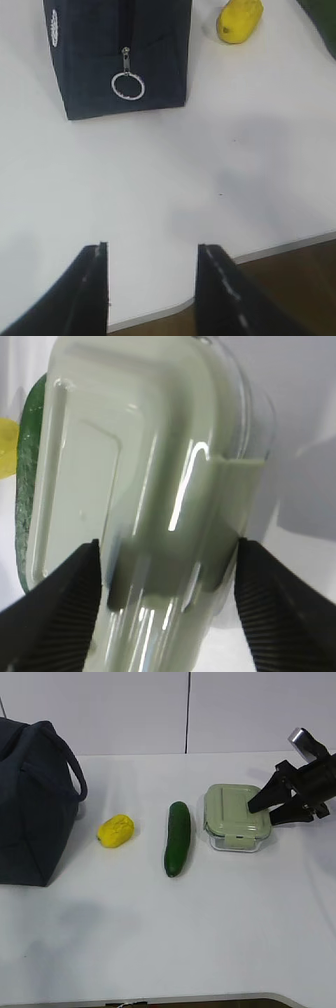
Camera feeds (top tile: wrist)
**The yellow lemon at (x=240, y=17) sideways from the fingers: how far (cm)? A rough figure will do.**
right: 10 centimeters

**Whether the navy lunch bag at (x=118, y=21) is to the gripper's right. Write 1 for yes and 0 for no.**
0

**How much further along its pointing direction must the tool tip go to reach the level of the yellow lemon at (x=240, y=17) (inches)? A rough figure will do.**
16 inches

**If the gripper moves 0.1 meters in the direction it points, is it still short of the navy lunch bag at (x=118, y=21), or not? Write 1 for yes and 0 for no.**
1

